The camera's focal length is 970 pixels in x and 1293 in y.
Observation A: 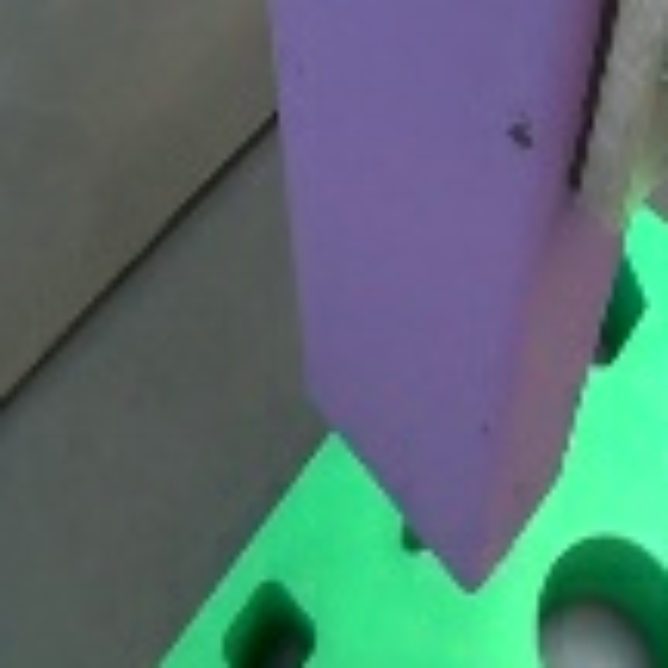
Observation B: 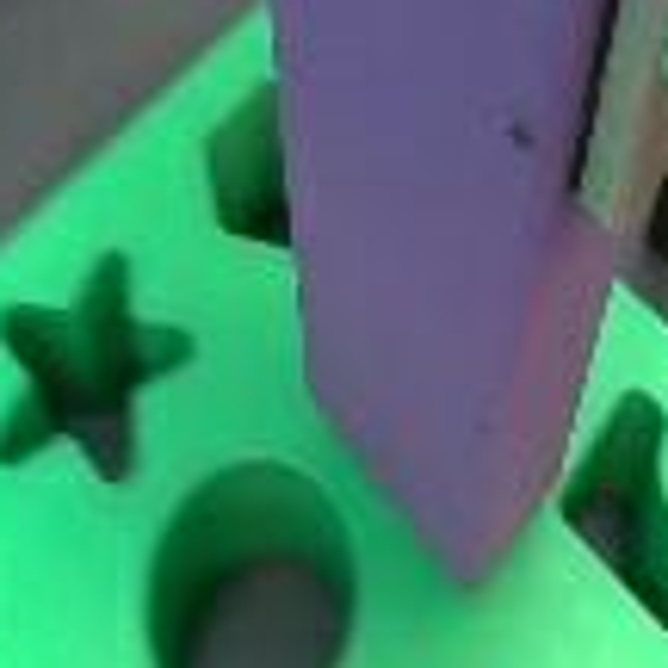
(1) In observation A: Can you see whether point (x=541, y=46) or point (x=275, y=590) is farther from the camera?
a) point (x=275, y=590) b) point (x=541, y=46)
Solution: a) point (x=275, y=590)
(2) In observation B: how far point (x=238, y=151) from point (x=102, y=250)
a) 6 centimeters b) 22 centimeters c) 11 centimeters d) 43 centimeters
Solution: a) 6 centimeters
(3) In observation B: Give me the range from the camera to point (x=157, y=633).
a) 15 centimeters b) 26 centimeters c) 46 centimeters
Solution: b) 26 centimeters
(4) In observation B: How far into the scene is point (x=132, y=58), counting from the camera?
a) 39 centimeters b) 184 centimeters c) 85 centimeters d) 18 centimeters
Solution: a) 39 centimeters
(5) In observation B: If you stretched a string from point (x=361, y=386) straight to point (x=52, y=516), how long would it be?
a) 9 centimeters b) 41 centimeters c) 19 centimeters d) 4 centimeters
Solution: a) 9 centimeters
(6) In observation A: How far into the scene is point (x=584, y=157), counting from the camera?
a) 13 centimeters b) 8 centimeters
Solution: a) 13 centimeters
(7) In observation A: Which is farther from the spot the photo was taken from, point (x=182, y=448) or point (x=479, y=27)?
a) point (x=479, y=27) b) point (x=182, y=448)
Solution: b) point (x=182, y=448)
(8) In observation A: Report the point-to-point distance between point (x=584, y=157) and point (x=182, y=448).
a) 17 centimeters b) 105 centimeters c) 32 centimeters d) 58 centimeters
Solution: c) 32 centimeters
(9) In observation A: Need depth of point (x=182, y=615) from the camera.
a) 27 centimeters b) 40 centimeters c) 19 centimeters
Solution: b) 40 centimeters
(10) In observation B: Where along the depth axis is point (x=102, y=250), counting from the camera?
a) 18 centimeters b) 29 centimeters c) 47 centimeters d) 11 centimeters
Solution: b) 29 centimeters
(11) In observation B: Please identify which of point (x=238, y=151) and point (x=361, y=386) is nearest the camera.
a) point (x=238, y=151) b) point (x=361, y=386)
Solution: b) point (x=361, y=386)
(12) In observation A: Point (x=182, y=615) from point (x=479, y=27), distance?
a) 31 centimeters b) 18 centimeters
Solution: a) 31 centimeters
